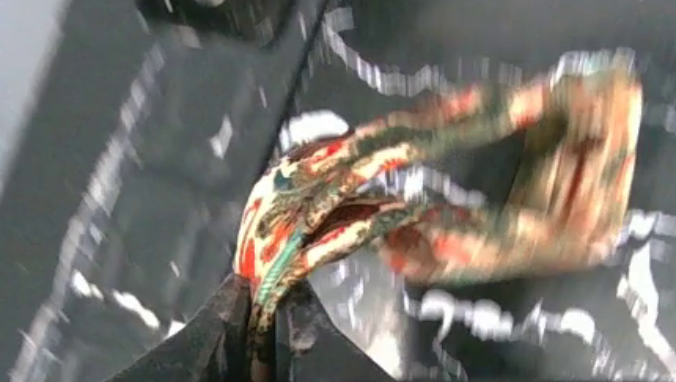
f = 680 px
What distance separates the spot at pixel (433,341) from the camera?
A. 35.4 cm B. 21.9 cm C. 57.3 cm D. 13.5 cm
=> B.
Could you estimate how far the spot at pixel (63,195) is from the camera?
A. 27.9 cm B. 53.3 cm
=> A.
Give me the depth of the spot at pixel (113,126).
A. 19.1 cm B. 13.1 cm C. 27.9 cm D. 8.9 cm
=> C.
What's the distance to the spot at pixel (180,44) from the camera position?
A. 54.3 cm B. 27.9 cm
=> B.
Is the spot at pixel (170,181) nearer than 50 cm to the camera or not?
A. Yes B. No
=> A.
